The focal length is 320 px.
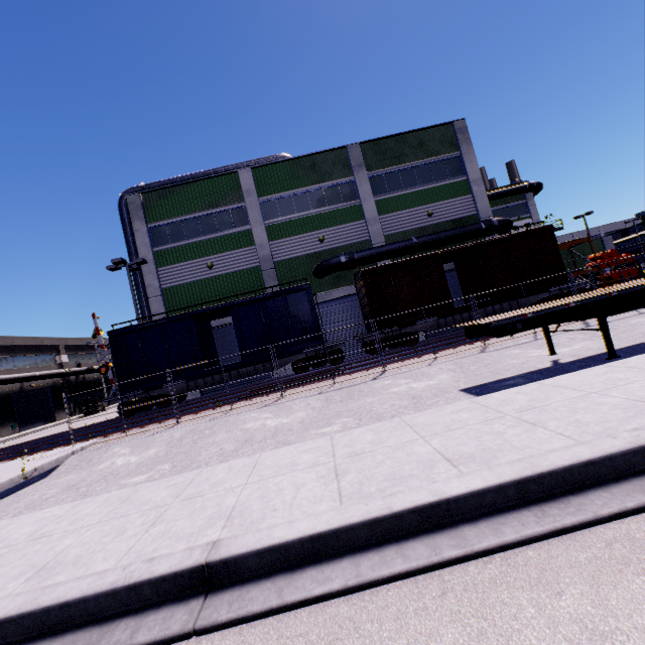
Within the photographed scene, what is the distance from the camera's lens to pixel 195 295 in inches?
886

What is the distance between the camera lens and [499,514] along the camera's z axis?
278cm

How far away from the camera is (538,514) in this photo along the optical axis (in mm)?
2662

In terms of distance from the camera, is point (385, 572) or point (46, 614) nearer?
point (385, 572)

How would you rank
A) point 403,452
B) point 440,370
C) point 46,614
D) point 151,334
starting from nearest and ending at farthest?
point 46,614, point 403,452, point 440,370, point 151,334

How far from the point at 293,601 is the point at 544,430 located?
3192 mm

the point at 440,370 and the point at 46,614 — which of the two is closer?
the point at 46,614

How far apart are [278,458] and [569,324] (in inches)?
528

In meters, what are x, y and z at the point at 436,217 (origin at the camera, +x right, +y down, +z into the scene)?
(8.24, -7.59, 23.23)

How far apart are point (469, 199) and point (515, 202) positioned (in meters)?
22.2

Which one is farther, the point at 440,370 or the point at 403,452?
the point at 440,370

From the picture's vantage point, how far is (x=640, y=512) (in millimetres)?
2494

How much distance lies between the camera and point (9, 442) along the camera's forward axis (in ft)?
90.5

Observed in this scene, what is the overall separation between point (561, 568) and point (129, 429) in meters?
14.9

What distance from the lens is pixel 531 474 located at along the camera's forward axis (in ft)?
9.51

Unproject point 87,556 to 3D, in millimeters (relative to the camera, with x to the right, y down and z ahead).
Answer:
(-2511, 2500, 3441)

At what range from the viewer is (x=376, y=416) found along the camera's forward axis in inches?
310

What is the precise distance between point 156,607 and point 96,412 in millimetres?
47216

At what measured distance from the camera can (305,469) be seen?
172 inches

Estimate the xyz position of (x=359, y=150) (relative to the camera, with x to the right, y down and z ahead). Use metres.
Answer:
(2.65, -12.38, 23.23)

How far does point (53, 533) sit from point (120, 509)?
0.78m

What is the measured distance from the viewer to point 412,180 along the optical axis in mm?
23516

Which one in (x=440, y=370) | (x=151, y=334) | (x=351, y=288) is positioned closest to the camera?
(x=440, y=370)
